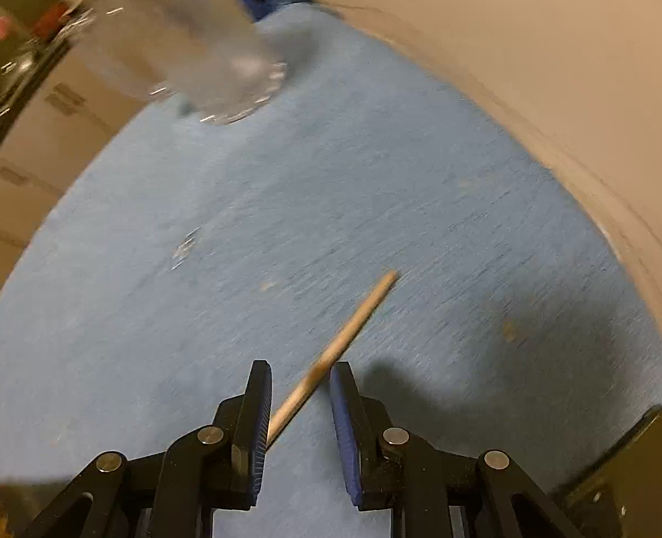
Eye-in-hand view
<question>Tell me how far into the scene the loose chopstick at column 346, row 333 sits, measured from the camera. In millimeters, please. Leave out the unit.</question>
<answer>158</answer>
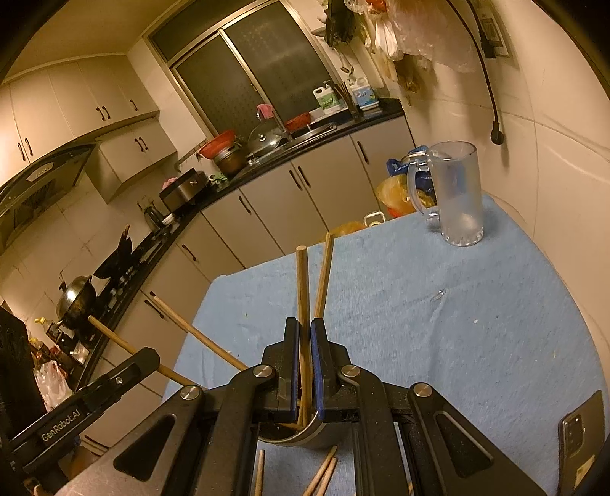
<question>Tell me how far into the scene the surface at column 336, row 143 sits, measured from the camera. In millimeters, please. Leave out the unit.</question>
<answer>1127</answer>
